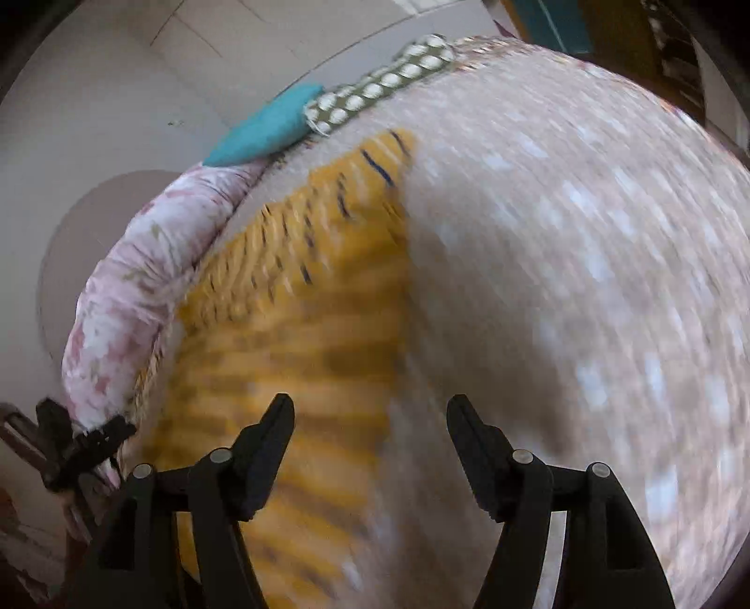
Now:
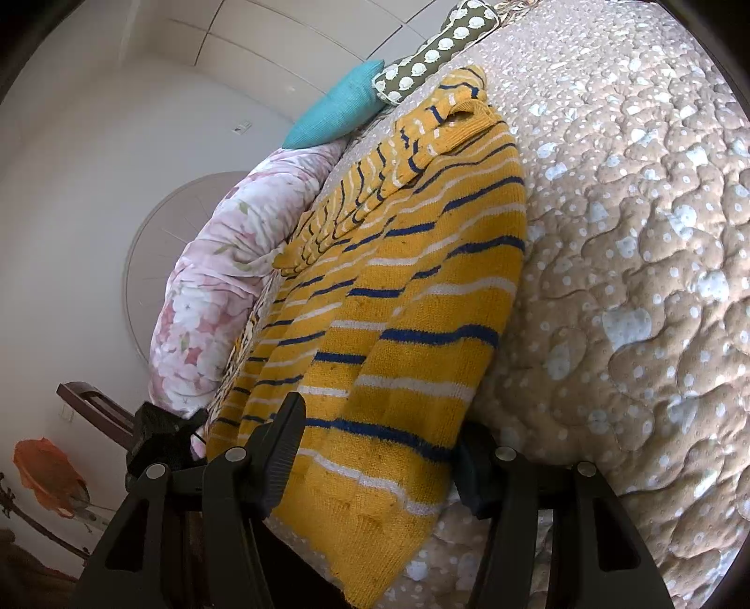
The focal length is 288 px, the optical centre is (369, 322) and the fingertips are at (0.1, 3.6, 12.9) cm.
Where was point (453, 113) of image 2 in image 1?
[360, 209]
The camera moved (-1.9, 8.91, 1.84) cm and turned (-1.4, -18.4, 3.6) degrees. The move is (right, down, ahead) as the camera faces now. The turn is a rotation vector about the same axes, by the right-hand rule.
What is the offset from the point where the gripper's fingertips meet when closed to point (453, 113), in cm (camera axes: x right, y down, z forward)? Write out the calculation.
Match in image 1: (360, 209)
Lens distortion: too large to triangulate
Estimated depth ~ 21.2 cm
Right of the camera ~ 8.0 cm
Down from the camera ~ -19.9 cm
From the fingertips = (right, down, depth) - fingertips = (8.0, -19.9, 21.2) - (0.1, 3.6, 12.9) = (7.9, -23.5, 8.3) cm
Between the fingers? no
